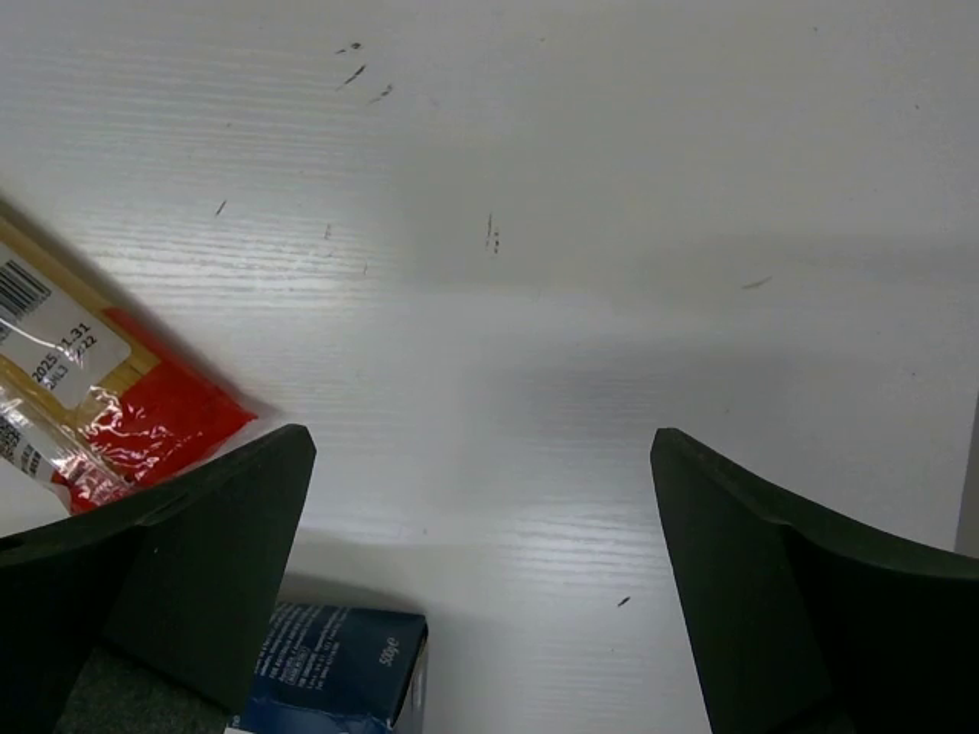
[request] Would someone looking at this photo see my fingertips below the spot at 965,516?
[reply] No.
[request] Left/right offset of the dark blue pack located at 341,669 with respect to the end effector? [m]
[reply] It comes to 0.056 metres left.
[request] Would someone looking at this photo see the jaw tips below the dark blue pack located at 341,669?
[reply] No.
